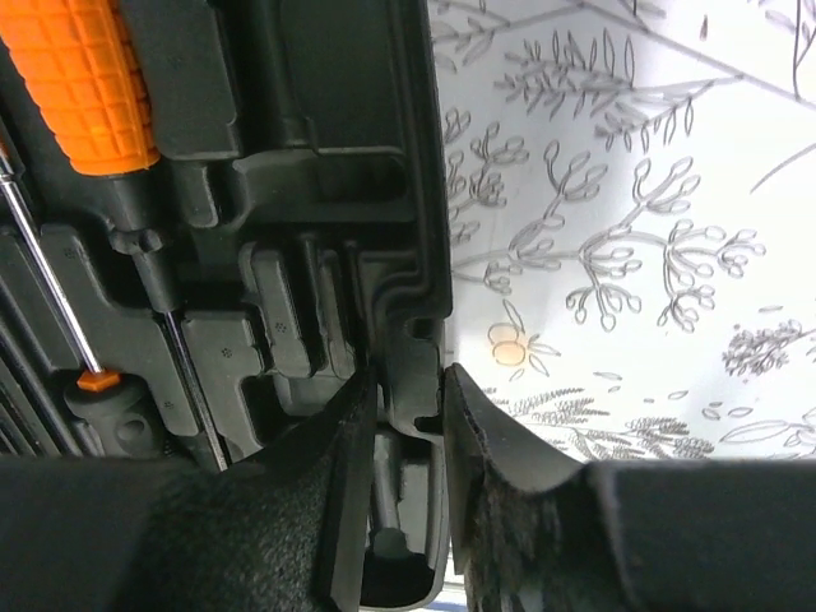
So is the orange handle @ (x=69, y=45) left of the fingers, or right of them?
Left.
From the tips of the fingers, how far forward along the approach axis is the orange handle in millimeters?
25 mm.
